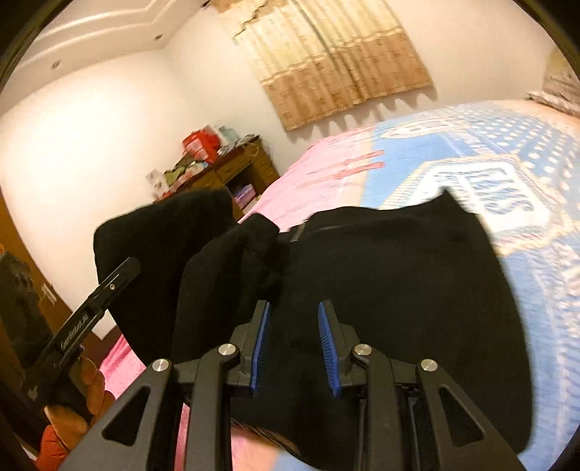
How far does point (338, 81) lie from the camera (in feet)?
4.59

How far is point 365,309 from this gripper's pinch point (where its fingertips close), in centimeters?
7.3

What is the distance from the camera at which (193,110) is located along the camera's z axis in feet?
6.43

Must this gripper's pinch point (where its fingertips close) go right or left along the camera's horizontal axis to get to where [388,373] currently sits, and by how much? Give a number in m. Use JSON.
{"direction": "right", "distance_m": 0.031}

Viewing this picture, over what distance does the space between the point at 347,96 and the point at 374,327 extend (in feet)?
6.19

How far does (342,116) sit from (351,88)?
0.957 feet

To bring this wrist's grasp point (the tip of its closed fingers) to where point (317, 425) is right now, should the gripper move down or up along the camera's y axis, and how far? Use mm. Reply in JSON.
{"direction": "down", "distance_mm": 80}

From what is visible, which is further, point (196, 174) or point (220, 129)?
point (220, 129)

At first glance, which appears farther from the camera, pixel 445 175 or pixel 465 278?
pixel 445 175

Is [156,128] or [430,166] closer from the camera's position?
[430,166]

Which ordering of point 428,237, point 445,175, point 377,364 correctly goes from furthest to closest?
point 445,175, point 428,237, point 377,364

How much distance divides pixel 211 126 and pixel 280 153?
2.571 ft

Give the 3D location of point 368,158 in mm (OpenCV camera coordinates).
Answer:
(215, -251, 556)

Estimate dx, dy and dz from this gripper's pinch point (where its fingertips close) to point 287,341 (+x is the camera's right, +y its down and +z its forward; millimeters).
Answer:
(-4, 40, 45)

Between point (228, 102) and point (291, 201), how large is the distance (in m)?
2.06

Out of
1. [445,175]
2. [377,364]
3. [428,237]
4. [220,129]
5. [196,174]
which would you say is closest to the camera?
[377,364]

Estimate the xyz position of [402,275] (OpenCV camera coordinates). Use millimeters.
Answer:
(98, 23, 177)

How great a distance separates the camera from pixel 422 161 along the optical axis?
0.40m

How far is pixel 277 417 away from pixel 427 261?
0.18 m

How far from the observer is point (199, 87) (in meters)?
1.85

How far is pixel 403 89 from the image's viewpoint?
122.5cm

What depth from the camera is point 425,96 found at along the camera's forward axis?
120.8 cm

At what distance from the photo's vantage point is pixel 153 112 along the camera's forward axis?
157.9 cm

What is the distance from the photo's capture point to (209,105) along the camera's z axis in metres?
1.98

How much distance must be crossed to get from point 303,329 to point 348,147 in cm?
76.2

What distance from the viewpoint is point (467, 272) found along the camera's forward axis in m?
0.15

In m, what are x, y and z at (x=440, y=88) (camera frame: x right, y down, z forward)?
(1.172, -1.257, 1.094)
